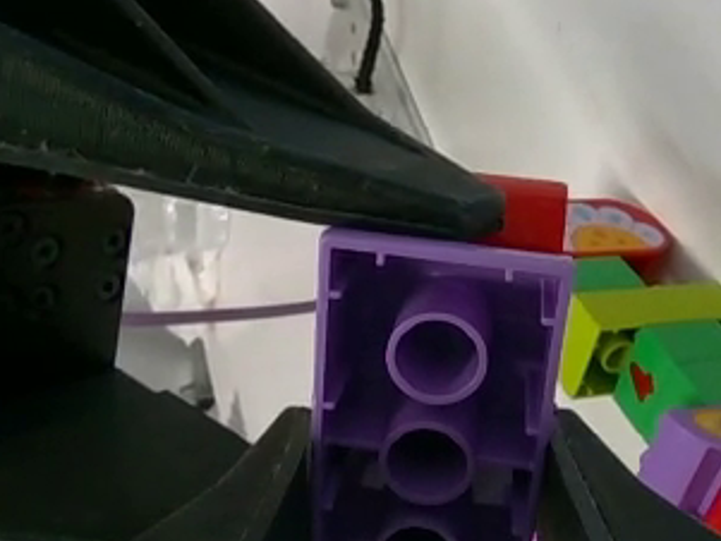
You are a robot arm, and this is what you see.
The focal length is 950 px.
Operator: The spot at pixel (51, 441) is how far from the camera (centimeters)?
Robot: 17.0 cm
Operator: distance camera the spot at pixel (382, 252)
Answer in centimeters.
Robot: 11.9 cm
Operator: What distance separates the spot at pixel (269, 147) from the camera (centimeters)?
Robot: 12.1 cm
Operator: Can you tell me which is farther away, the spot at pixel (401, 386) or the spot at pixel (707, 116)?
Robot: the spot at pixel (707, 116)
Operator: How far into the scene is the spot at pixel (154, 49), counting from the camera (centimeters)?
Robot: 13.7 cm
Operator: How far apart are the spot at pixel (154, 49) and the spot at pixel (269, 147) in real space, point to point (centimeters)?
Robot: 2.9 cm
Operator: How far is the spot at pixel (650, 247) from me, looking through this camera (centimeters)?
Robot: 34.1 cm
